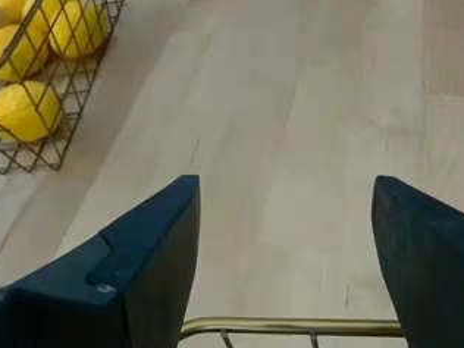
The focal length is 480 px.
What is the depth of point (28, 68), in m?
0.468
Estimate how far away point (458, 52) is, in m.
0.369
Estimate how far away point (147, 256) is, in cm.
7.1
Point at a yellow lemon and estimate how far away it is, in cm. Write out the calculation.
Pixel: (24, 109)
Edges: (16, 83), (31, 142)
Size in the image = sqrt((31 - 16)^2 + (142 - 83)^2) = 61 px
Actual size ≈ 5.1 cm
Depth = focal length * actual size / size in the image = 480 * 5.1 / 61 = 40.1 cm
